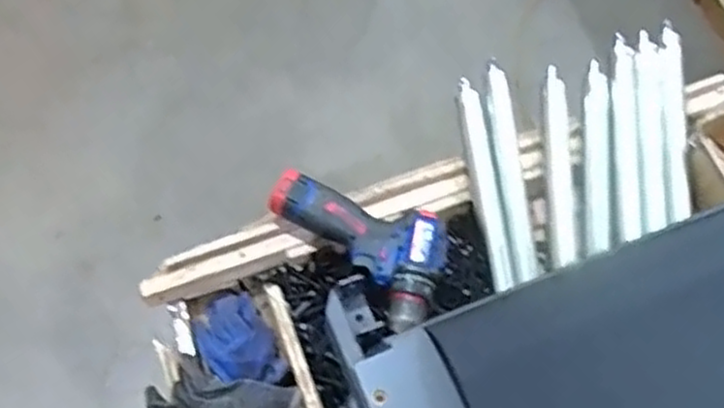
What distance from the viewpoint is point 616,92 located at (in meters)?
0.922

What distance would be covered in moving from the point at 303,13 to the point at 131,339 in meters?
0.854

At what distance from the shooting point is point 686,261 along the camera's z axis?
54.7cm

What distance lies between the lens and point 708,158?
2.963ft

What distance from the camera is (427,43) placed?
1.764 metres

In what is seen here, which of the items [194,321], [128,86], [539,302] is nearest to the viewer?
[539,302]

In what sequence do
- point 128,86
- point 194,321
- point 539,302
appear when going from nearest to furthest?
point 539,302 < point 194,321 < point 128,86

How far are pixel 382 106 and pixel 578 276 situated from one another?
1212 mm

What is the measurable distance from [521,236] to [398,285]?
176 millimetres

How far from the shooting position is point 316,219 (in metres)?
0.813

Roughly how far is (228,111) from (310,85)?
20.2cm

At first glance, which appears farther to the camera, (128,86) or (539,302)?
(128,86)

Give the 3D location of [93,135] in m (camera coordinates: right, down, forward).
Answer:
(-0.585, -0.150, 1.609)

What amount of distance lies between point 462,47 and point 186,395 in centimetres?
124.9

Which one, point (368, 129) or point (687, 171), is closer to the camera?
point (687, 171)

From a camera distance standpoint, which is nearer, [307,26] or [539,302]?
[539,302]

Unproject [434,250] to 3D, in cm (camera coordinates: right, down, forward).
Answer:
(7.9, 5.1, 81.0)

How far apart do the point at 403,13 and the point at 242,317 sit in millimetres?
1108

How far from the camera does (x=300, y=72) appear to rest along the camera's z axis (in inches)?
68.02

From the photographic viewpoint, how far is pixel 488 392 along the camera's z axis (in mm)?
490

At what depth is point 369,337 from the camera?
1.703ft

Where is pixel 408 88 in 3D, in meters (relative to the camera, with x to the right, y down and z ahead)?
(0.107, -0.266, 1.726)

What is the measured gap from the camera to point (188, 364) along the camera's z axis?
2.567 ft
